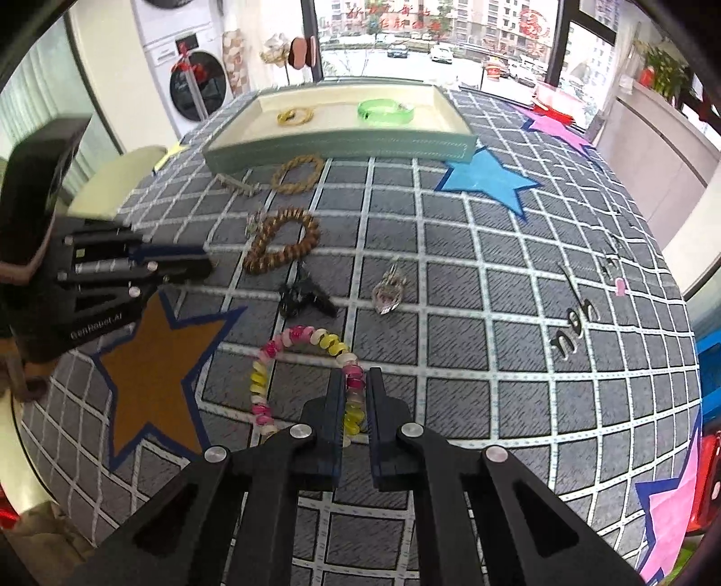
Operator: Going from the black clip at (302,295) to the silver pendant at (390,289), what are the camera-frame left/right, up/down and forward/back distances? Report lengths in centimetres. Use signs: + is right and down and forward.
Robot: (+5.2, -0.5, +1.4)
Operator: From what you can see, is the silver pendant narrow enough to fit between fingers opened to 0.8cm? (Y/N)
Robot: N
